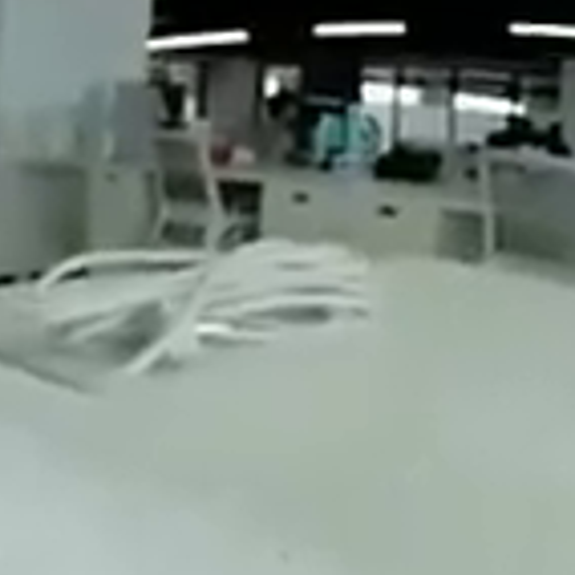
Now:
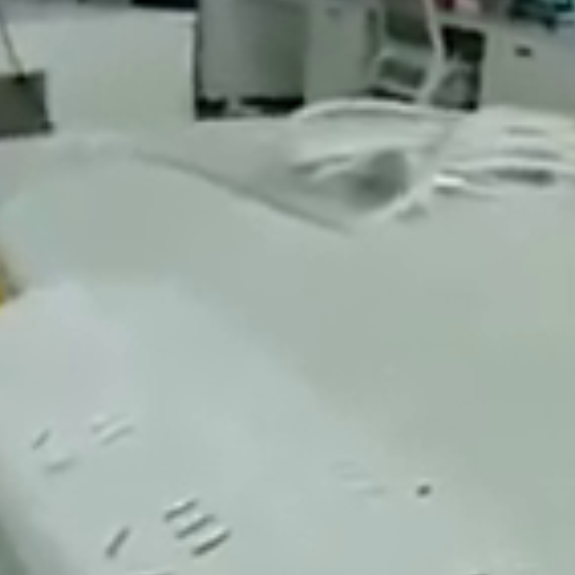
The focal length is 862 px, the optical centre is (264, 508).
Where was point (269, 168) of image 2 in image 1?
[28, 332]
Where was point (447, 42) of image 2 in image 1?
[224, 195]
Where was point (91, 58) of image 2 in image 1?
out of view
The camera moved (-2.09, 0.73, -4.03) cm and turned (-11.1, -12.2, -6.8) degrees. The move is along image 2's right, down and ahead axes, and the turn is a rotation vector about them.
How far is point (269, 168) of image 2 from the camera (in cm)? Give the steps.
Same point in image 1: (28, 332)
Lens distortion: too large to triangulate
Estimated depth ≈ 53.0 cm
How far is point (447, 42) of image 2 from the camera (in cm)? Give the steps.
Same point in image 1: (224, 195)
Lens distortion: too large to triangulate
Estimated depth ≈ 298.3 cm
